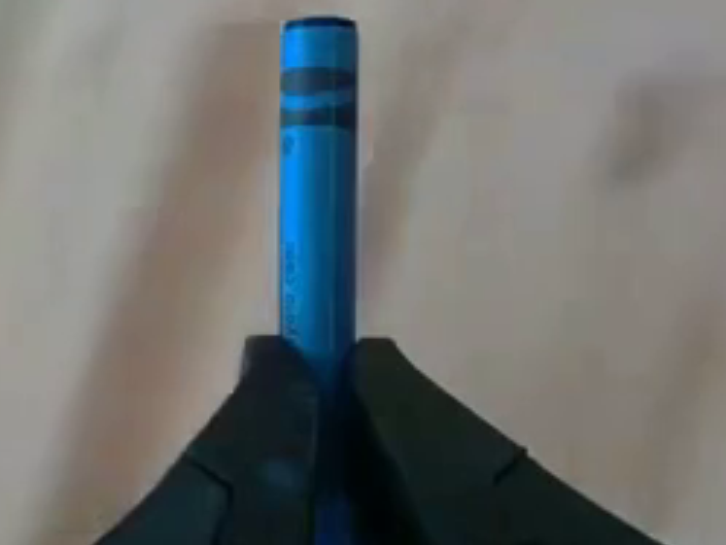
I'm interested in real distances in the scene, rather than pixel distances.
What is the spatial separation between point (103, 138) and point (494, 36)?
137 mm

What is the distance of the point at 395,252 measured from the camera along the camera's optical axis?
301 mm

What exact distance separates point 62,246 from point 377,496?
268 mm

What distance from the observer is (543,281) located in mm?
292

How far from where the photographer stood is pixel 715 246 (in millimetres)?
284

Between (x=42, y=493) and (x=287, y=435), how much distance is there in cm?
26.5

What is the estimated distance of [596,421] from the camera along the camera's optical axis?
285 millimetres

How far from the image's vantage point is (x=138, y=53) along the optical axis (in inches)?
12.86

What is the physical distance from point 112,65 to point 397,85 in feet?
0.341

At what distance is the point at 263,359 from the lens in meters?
0.097

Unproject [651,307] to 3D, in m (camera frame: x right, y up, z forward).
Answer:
(0.081, -0.010, 0.285)

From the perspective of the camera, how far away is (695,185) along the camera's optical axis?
0.286 m

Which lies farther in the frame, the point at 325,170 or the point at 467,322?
the point at 467,322

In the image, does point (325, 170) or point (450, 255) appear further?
point (450, 255)

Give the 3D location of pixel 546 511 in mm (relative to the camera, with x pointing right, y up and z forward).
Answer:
(12, -17, 69)

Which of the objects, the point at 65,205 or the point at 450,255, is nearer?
the point at 450,255

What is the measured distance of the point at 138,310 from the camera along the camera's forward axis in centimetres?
31.6

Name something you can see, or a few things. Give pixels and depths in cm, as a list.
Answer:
- blue crayon (319, 176): 9.8 cm
